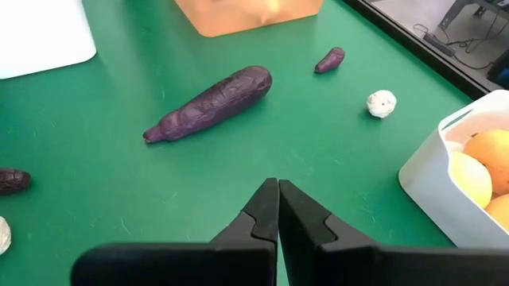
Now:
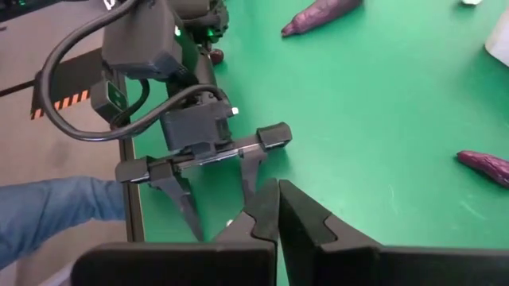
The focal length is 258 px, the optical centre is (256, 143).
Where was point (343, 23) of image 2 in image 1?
[236, 126]
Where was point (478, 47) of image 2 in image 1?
[390, 176]
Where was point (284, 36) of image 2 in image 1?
[149, 143]
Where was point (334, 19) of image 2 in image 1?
[223, 119]
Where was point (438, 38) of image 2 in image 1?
[349, 160]
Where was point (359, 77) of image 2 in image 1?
hidden
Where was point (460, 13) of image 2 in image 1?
[368, 124]
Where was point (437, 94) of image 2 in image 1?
hidden
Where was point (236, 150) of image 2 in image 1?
out of view
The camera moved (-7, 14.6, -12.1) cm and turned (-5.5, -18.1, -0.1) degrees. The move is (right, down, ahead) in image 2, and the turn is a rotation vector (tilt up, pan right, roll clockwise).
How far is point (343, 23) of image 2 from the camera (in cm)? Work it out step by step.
Match in image 1: (236, 126)
Lens distortion: small
Without the rotation = (236, 126) rotated by (5.5, 18.1, 0.1) degrees = (319, 100)
Parallax in y = 100 - 23 = 77 px
Pixels from centre = 100 - 143 = -43 px
Depth = (focal length · move down - pixels from centre · move ahead) / parallax = (258 · 14.6 - (-43) · (-12.1)) / 77 = (3766.8 - 520.3) / 77 = 3246.5 / 77 = 42.2 cm
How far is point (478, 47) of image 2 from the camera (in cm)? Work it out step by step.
Match in image 1: (390, 176)
Lens distortion: small
Without the rotation = (390, 176) rotated by (5.5, 18.1, 0.1) degrees = (517, 157)
Parallax in y = 157 - 47 = 110 px
Pixels from centre = 157 - 143 = 14 px
Depth = (focal length · move down - pixels from centre · move ahead) / parallax = (258 · 14.6 - 14 · (-12.1)) / 110 = (3766.8 - (-169.4)) / 110 = 3936.2 / 110 = 35.8 cm
